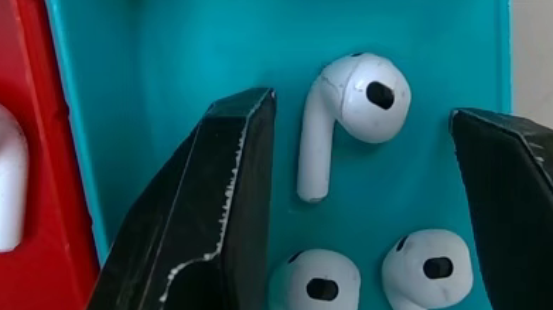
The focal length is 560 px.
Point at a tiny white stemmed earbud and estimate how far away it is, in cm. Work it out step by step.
Pixel: (362, 94)
Opposite edges: (299, 155), (397, 69)
Apparent size = sqrt((397 - 299)^2 + (155 - 69)^2) = 130 px
Real size ≈ 2.4 cm
Depth = focal length * real size / apparent size = 560 * 2.4 / 130 = 10.3 cm
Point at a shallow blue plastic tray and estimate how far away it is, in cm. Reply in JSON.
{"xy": [188, 3], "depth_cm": 10.1}
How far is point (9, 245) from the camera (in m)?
0.101
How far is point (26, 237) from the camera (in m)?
0.105
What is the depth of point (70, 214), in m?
0.082
